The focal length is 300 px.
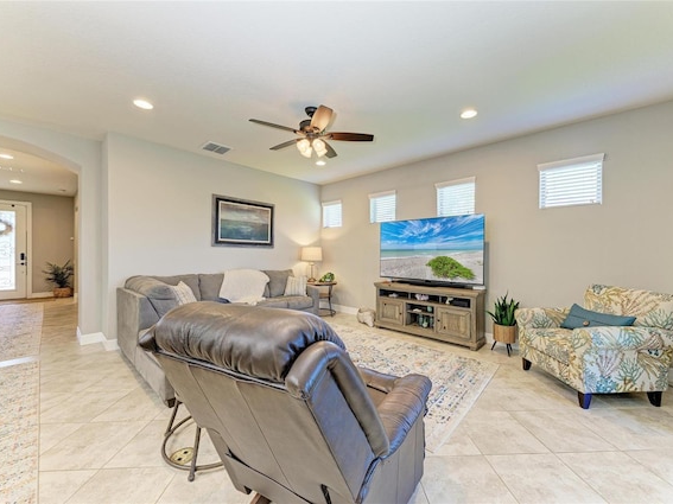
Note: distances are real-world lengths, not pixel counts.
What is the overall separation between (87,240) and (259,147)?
102 inches

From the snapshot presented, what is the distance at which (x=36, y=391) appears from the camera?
268cm

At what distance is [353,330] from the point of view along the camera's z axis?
185 inches

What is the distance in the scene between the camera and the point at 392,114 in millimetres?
3188

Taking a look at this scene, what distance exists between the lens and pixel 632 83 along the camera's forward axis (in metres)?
2.55

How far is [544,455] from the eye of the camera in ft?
5.93

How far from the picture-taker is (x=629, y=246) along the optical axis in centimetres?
306

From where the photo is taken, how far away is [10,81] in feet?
8.87

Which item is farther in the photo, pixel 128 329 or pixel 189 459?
pixel 128 329

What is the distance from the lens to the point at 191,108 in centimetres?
315

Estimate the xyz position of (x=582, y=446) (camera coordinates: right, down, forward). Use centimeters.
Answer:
(159, 126, 189)

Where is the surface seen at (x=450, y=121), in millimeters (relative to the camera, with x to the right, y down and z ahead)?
(1288, -1472, 3334)

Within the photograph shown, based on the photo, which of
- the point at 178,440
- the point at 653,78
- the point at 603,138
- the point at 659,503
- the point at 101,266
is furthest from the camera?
the point at 101,266

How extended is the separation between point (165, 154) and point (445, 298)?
14.7 ft

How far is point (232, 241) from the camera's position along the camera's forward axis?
201 inches

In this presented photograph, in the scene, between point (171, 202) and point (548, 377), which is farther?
point (171, 202)

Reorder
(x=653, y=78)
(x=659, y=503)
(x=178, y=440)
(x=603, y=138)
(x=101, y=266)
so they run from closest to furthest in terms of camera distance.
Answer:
(x=659, y=503), (x=178, y=440), (x=653, y=78), (x=603, y=138), (x=101, y=266)

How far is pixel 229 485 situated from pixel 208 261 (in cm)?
370

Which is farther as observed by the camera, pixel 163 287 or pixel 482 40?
pixel 163 287

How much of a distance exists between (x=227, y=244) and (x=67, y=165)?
7.46 feet

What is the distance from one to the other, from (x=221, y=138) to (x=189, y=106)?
0.85m

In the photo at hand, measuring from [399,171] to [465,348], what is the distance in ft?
9.87

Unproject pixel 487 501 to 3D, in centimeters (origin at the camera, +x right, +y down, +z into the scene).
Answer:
(76, 126, 149)
